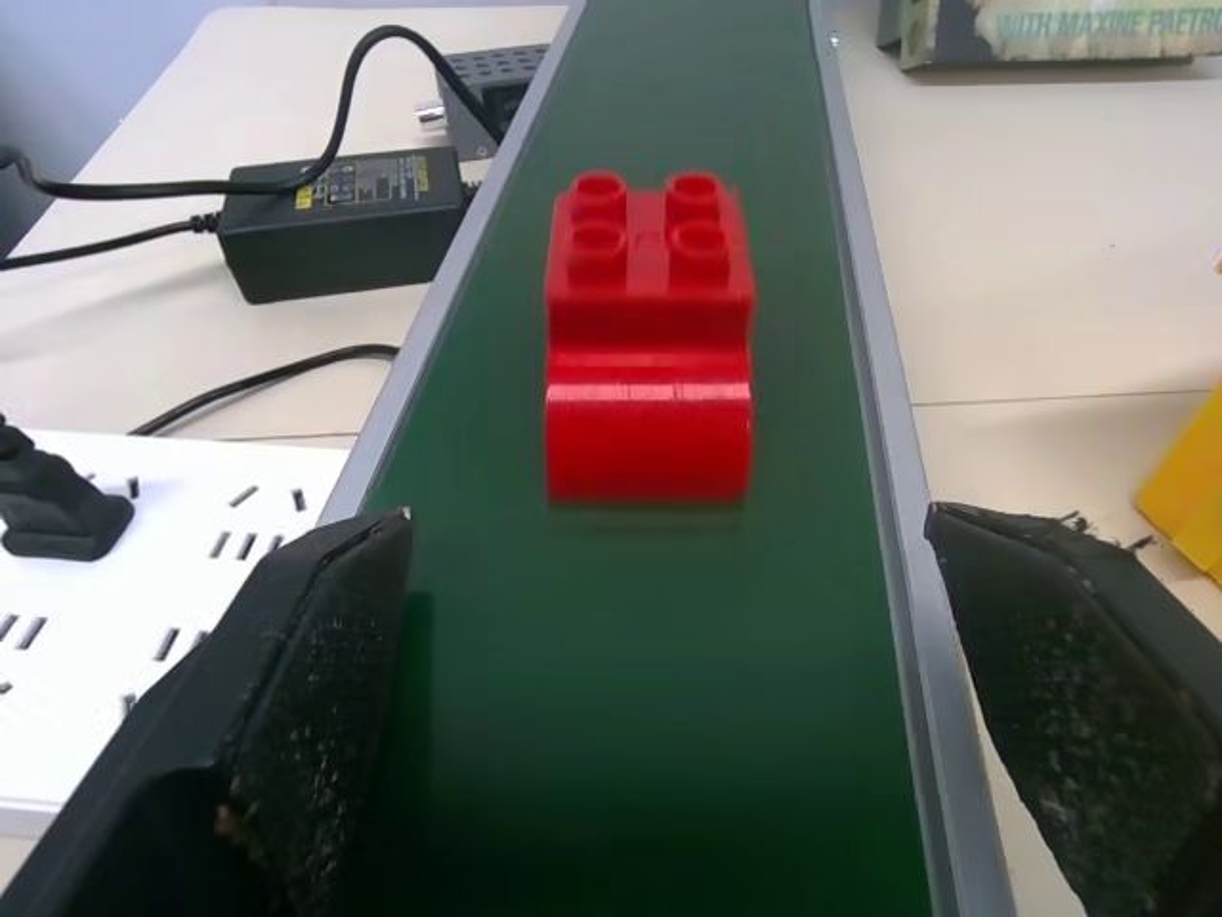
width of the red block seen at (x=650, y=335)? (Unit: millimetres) 32 mm
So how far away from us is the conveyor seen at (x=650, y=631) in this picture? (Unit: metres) 0.107 m
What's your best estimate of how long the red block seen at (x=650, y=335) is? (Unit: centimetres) 5.4 cm
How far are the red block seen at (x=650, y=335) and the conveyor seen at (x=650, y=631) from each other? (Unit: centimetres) 4.6 cm
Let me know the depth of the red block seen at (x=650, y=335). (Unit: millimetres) 119 mm
